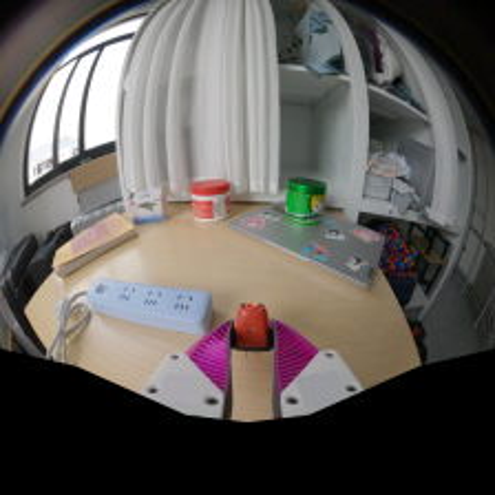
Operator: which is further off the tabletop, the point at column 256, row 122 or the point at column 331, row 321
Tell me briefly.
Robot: The one that's higher is the point at column 256, row 122.
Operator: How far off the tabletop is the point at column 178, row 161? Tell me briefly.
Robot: Relative to the tabletop, the height of the point at column 178, row 161 is 14.4 cm.
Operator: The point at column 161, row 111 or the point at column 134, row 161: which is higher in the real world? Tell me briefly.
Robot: The one that's higher is the point at column 161, row 111.
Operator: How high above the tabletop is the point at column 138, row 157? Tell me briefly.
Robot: Relative to the tabletop, the height of the point at column 138, row 157 is 17.7 cm.
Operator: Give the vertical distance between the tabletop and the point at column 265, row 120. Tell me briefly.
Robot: Relative to the tabletop, the height of the point at column 265, row 120 is 24.3 cm.
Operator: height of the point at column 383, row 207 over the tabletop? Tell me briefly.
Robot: Measured up from the tabletop, the point at column 383, row 207 is at 2.7 cm.
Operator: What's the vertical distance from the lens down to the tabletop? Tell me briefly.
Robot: The camera is 19.1 cm above the tabletop.
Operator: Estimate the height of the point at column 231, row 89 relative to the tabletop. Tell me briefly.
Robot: The point at column 231, row 89 is 33.6 cm above the tabletop.
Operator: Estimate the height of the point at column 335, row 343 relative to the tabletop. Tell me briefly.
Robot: Relative to the tabletop, the height of the point at column 335, row 343 is 0.0 cm.
